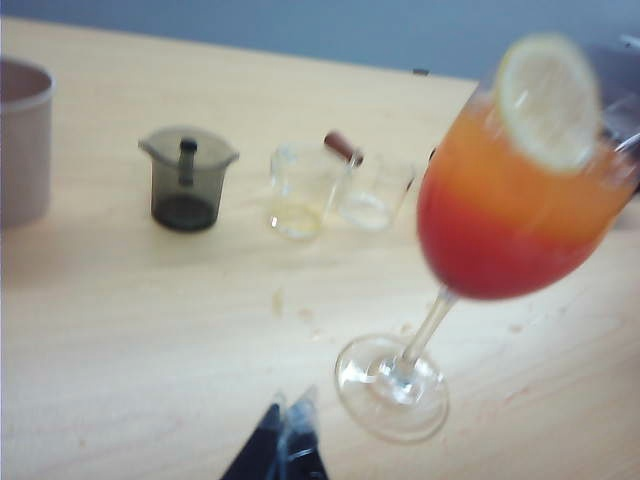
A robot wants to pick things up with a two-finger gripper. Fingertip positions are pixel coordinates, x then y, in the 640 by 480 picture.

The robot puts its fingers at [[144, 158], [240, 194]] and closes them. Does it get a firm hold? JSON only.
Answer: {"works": true}

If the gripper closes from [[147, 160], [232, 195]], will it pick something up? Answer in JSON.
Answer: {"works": true}

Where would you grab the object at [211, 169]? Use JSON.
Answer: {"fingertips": [[123, 167], [245, 184]]}

